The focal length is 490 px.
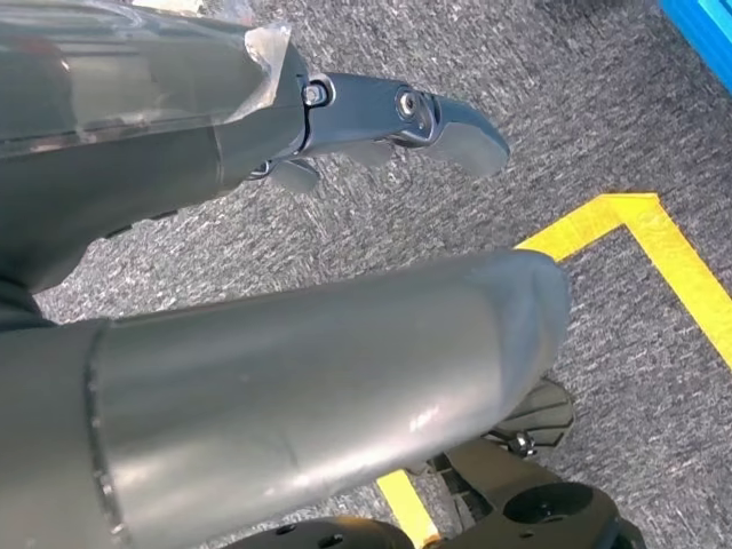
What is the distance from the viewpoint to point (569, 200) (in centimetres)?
21.8

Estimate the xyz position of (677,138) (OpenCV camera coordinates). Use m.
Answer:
(0.132, -0.057, 0.203)

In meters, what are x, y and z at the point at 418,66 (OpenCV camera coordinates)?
(0.025, -0.100, 0.236)

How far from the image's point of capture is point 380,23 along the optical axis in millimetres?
241

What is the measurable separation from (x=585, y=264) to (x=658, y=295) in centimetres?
3.3

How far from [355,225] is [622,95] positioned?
0.443ft

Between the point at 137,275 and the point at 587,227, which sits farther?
the point at 137,275

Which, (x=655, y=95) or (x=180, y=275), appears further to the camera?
(x=180, y=275)

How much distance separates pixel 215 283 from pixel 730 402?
0.848ft

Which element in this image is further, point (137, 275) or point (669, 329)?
point (137, 275)

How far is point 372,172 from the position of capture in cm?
24.8

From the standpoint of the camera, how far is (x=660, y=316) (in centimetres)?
21.0

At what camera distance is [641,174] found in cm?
20.9

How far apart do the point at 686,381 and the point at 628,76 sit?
0.135 meters

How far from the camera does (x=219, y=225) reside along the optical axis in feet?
0.915

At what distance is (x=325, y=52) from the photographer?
0.824 feet

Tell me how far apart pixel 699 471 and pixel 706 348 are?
5.5cm

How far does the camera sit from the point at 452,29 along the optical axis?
0.755 feet

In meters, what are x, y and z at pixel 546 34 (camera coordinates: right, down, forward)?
(0.081, -0.107, 0.217)

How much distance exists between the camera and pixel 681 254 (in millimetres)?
206

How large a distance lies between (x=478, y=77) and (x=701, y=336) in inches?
5.98
